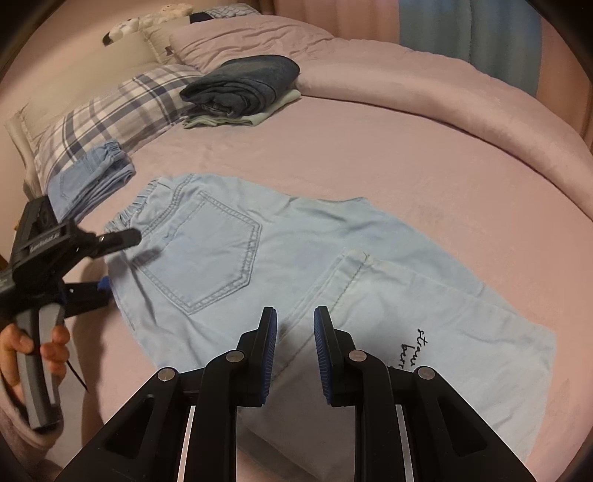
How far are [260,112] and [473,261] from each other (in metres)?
0.42

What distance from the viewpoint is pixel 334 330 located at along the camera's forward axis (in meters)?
0.10

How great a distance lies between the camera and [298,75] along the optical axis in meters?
0.43

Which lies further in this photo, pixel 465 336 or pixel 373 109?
pixel 373 109

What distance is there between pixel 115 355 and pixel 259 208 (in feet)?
0.65

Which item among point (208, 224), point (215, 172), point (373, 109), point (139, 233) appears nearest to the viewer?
point (139, 233)

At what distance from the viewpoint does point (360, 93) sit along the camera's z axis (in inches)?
15.44

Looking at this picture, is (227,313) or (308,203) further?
(308,203)

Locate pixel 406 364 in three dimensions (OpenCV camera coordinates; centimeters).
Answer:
(7.0, 7.2, 12.5)

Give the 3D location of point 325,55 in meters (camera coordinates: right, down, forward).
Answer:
(0.101, -0.692, 0.598)

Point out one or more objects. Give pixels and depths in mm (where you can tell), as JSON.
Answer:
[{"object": "plaid pillow", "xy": [111, 108]}, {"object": "pale garment", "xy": [270, 111], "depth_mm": 400}, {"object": "rolled pink duvet", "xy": [426, 93], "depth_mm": 319}]

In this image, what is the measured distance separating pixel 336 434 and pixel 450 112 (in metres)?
0.51

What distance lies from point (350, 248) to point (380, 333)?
0.07m

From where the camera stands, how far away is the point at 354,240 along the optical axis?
18.2 centimetres

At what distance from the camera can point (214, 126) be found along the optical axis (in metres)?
0.42

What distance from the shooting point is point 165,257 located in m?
0.19

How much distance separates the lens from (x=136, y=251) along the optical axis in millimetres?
194

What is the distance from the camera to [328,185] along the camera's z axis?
24.9 centimetres
